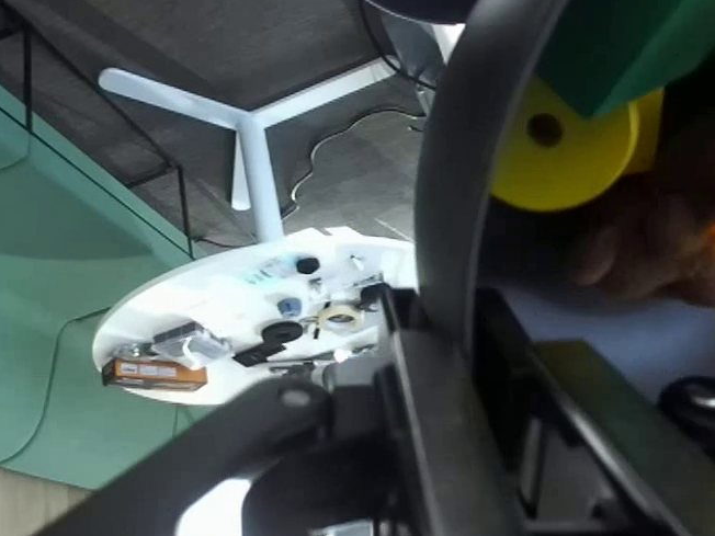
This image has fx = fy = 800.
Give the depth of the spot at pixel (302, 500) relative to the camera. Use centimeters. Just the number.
12.0

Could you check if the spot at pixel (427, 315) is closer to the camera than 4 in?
no

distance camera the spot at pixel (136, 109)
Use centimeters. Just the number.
226.7

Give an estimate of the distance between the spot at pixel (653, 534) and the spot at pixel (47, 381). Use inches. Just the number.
98.4

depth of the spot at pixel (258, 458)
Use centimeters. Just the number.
10.4

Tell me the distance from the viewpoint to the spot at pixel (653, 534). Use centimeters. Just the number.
9.4

